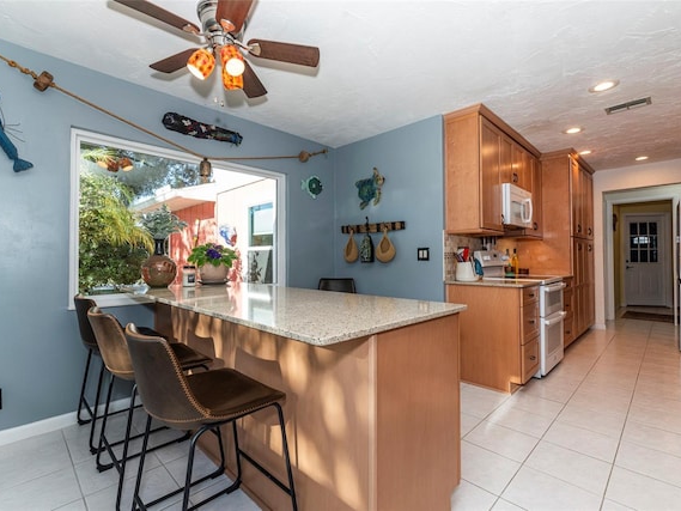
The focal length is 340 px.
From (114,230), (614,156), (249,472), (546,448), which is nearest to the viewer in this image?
(249,472)

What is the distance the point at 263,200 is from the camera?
394 centimetres

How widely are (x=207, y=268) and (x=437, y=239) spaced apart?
2071 millimetres

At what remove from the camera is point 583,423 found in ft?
7.71

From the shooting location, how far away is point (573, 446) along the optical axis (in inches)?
81.2

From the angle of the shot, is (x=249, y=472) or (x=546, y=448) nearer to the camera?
(x=249, y=472)

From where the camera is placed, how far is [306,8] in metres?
1.84

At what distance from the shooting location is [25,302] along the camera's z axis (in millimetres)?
2200

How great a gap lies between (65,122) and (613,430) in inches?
165

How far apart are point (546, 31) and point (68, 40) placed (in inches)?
114

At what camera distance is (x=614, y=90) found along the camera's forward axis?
2733 millimetres

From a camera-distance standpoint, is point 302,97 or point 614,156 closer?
point 302,97

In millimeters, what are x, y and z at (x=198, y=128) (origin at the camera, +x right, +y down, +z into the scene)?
(-1232, -1096, 2958)

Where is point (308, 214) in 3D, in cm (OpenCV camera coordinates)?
(-37, -46, 392)

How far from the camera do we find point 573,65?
2376 millimetres

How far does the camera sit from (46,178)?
2.27 m

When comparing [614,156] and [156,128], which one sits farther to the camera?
[614,156]

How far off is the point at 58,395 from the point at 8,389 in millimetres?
267

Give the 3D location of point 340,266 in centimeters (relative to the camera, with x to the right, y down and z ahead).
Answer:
(0, 13, 413)

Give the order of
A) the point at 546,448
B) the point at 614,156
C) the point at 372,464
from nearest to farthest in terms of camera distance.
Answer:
1. the point at 372,464
2. the point at 546,448
3. the point at 614,156

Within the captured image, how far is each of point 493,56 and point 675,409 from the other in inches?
112

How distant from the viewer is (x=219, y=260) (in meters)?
2.69

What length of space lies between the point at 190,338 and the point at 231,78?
1577 millimetres
